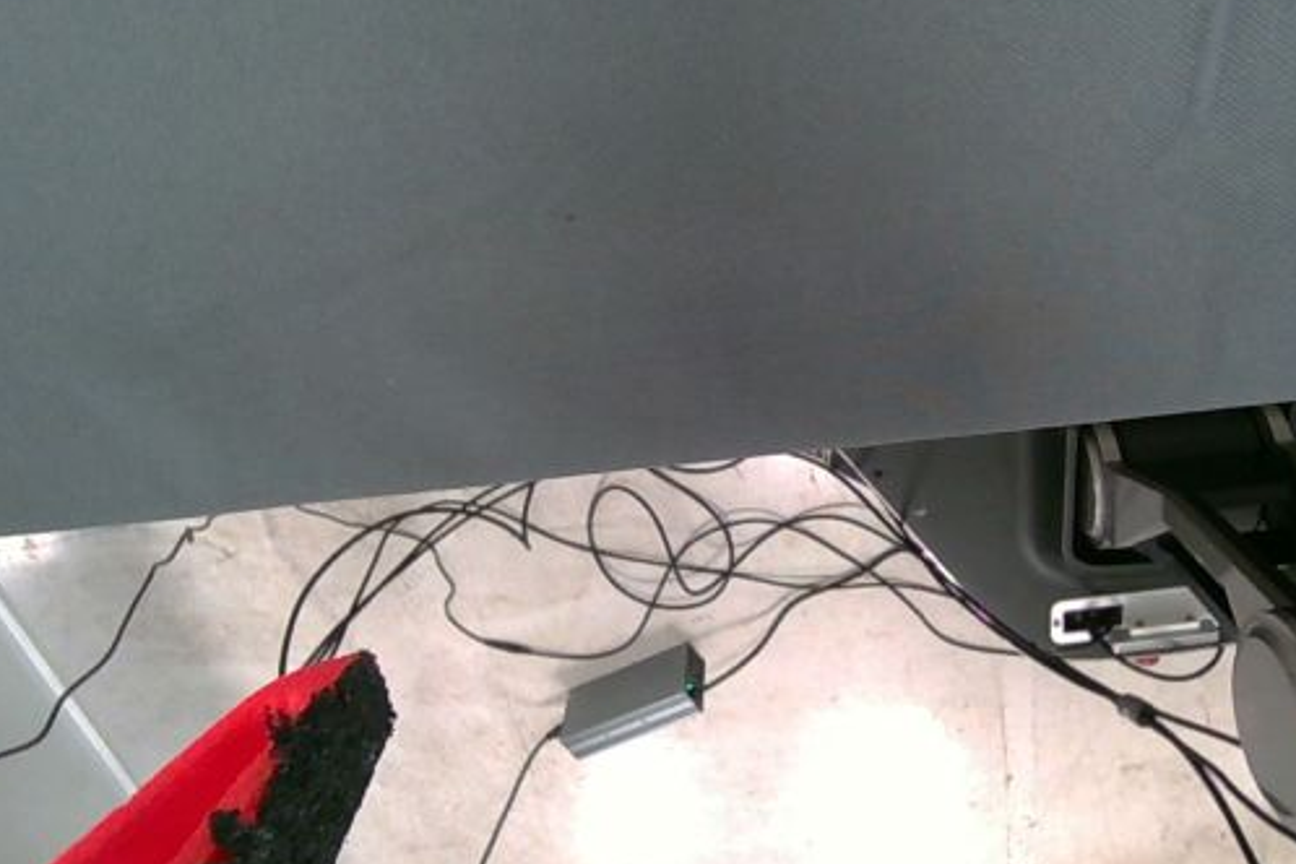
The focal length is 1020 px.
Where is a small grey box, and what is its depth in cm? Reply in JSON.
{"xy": [649, 693], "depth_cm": 149.1}
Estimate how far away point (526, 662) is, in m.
1.544
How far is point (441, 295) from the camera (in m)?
0.214
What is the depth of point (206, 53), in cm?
18.6
